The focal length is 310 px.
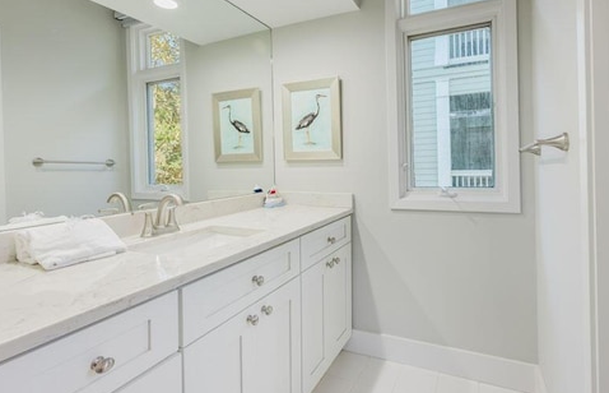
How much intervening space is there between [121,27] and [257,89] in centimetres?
87

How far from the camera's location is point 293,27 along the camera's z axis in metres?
2.06

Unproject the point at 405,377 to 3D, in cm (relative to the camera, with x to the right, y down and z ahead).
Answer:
(58, 100, 178)

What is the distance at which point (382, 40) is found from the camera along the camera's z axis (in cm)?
177

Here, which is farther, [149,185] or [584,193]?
[149,185]

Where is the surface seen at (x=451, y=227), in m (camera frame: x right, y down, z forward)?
(0.84, 0.17, 1.69)

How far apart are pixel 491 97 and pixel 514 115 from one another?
18cm

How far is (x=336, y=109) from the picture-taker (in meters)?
1.92

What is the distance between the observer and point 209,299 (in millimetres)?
998

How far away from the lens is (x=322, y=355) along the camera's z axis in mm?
1640

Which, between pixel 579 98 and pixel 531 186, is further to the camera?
pixel 531 186

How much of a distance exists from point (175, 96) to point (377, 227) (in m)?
1.36

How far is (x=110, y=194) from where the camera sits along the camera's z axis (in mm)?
1394

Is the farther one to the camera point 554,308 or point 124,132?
point 124,132

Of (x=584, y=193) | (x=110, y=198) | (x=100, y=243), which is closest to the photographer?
(x=584, y=193)

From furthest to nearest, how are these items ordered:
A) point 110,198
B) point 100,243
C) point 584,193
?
point 110,198 > point 100,243 > point 584,193

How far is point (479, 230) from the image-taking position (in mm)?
1617

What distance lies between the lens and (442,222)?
1711 mm

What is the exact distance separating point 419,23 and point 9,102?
6.10 feet

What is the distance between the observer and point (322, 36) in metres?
1.95

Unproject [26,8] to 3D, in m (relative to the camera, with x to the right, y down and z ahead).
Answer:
(-0.95, -0.66, 1.15)

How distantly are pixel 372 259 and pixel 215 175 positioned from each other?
109 cm

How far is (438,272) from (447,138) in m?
0.78
